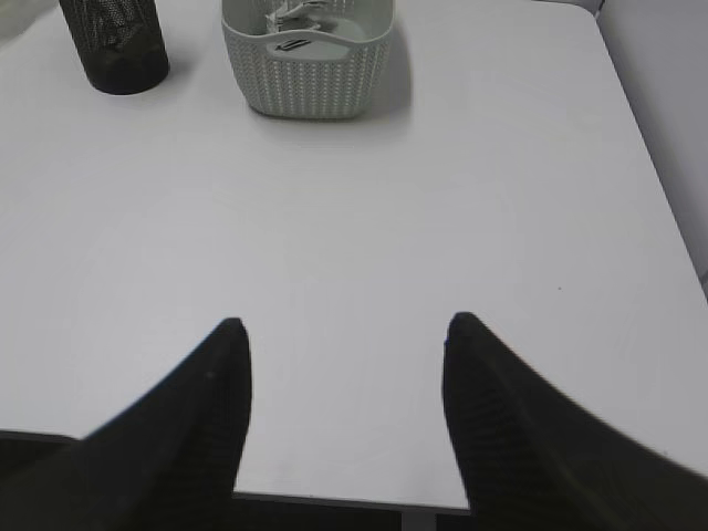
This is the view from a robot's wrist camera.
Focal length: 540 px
the spot at (117, 86) z distance from camera (cm): 50
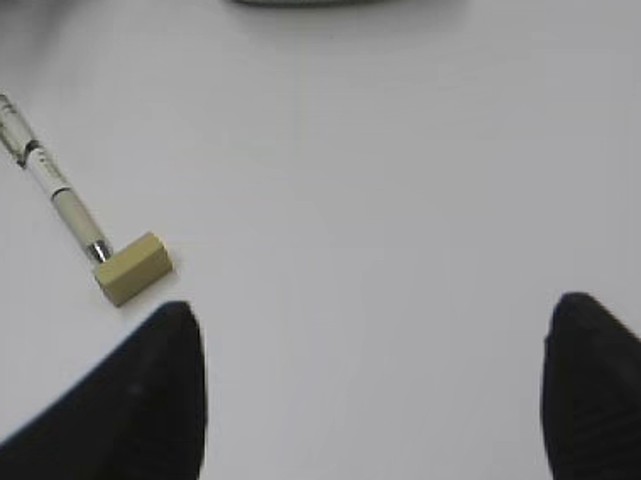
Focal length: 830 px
the spot at (580, 200) z distance from camera (cm): 40
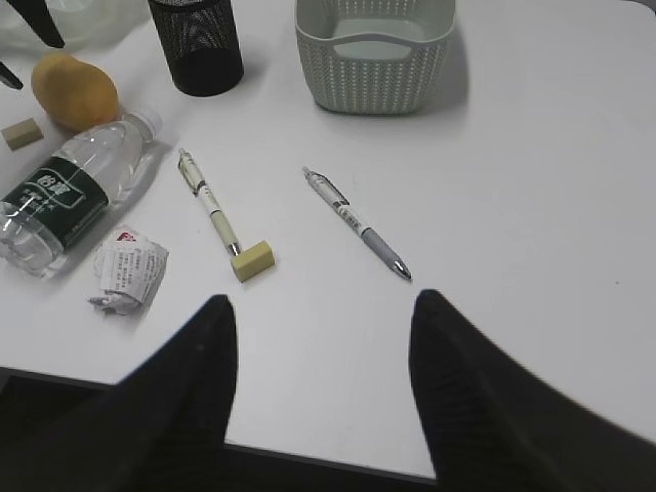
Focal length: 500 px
the spot at (552, 248) z distance from camera (cm): 40
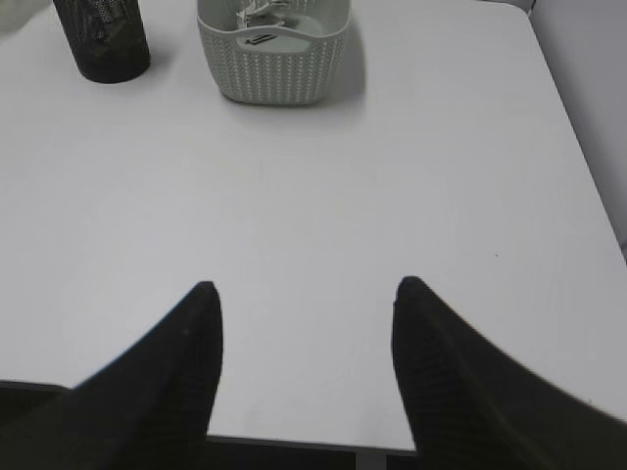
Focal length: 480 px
the spot at (580, 220) z distance from camera (cm): 43
